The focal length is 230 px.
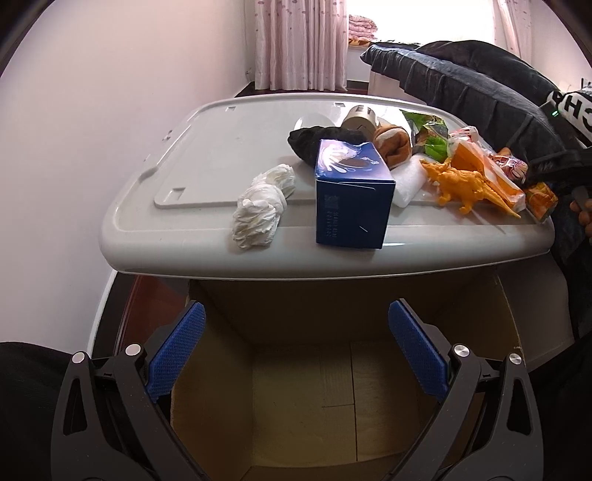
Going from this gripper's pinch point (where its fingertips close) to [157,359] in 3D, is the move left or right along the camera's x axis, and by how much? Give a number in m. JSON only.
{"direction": "left", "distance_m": 0.049}

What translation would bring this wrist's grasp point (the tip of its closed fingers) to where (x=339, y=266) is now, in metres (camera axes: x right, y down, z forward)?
(0.031, -0.016, 0.034)

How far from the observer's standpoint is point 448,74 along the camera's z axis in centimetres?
40.3

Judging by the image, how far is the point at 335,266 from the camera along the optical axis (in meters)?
0.16

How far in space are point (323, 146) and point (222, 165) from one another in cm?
14.5

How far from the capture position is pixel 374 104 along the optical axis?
0.41m

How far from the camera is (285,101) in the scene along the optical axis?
42.0 centimetres

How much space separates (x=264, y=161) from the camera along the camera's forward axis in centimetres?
25.4

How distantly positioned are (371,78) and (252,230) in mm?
1570

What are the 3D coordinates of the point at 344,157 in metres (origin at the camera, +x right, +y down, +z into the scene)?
(0.032, -0.056, 0.145)

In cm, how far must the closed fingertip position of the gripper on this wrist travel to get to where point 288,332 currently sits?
25.2

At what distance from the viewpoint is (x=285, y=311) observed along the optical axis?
28.3 cm

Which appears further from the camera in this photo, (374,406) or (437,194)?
(374,406)

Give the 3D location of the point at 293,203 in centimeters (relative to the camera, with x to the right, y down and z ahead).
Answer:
(-0.4, -3.4, 20.5)

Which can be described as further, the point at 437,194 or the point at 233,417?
the point at 233,417

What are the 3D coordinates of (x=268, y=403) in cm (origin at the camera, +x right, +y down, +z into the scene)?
(-5.6, 31.6, 35.8)

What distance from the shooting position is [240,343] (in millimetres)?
353

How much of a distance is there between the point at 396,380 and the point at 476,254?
343 mm

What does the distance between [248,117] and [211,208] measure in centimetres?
24.1

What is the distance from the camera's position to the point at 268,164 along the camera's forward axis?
0.25 meters

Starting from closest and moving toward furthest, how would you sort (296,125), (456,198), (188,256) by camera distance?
(188,256) → (456,198) → (296,125)

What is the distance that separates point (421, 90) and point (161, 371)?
909 millimetres

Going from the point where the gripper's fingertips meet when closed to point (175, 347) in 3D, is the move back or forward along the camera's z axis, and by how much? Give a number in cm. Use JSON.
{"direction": "back", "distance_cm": 5.5}

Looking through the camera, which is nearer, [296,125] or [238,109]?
[296,125]

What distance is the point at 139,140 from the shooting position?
1.747 ft

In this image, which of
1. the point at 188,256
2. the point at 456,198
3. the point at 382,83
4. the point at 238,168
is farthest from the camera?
the point at 382,83
